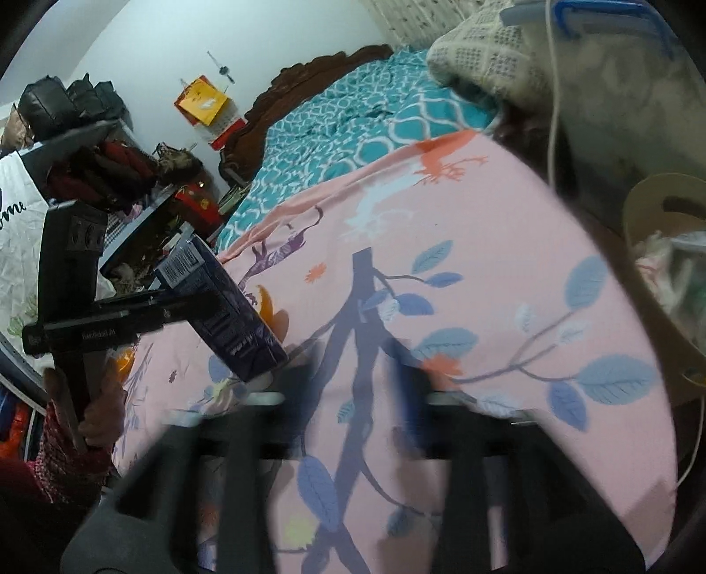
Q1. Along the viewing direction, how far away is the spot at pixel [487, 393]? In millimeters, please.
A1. 129 millimeters

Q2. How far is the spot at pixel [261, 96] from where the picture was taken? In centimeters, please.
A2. 175.3 centimeters

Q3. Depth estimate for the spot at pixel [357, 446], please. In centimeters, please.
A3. 14.8 centimeters

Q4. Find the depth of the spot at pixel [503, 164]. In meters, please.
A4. 0.266 meters

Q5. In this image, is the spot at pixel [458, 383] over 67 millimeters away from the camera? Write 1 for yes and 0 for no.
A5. 1

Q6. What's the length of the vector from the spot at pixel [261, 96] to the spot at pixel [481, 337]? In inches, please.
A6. 94.2 inches

